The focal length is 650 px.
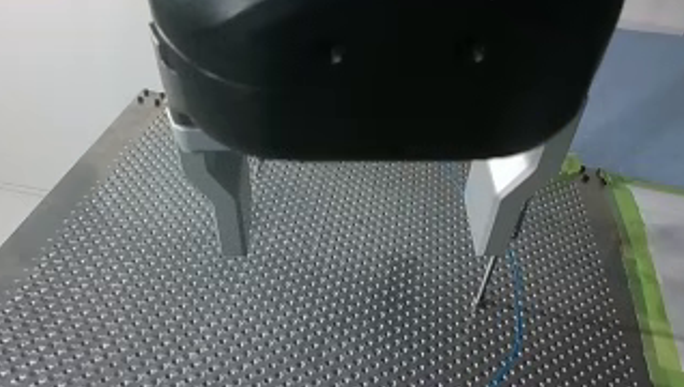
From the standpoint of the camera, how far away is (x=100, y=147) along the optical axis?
99.3cm

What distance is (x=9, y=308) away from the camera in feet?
2.312

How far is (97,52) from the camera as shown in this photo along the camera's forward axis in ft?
5.414

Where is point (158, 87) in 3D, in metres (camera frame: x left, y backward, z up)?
(0.475, -1.681, 0.275)

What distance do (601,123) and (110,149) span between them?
0.897 meters

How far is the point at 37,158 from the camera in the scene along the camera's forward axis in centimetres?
186.5

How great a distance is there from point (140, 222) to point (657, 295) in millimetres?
691

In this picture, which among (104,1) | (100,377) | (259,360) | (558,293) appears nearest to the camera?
(100,377)

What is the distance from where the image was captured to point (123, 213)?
86.9cm

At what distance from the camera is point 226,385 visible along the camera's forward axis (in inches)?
26.05

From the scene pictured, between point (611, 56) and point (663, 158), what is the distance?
0.295 metres

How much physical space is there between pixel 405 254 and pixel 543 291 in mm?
182

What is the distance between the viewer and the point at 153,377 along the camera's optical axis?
0.657 metres

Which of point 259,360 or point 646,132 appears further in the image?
point 646,132

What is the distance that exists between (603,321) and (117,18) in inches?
51.27

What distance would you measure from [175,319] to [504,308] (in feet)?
1.317

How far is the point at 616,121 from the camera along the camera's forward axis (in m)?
1.284

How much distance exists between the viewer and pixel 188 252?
0.824m

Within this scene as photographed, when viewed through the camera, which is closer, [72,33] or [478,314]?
[478,314]

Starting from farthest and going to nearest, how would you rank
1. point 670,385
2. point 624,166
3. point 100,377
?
point 624,166 > point 670,385 > point 100,377

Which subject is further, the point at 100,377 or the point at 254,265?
the point at 254,265

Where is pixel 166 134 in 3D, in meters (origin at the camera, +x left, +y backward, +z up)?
(0.284, -1.052, 0.096)

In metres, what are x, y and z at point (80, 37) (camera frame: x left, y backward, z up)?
(0.656, -1.633, 0.392)
